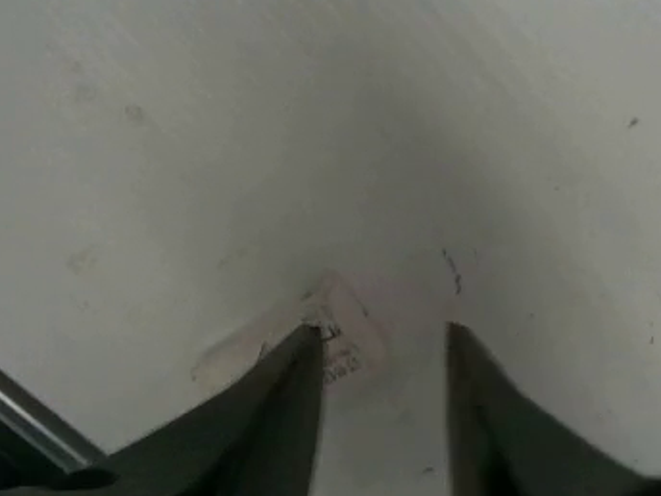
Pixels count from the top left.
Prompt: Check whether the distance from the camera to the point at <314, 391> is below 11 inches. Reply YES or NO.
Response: YES.

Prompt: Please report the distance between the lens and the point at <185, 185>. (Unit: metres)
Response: 0.229 metres.

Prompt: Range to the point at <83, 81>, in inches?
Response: 8.7 inches.

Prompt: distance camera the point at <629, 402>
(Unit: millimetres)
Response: 232 millimetres.

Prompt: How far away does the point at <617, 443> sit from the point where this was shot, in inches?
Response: 9.4 inches.

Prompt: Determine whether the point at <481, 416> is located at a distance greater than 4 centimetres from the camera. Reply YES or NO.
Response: YES.

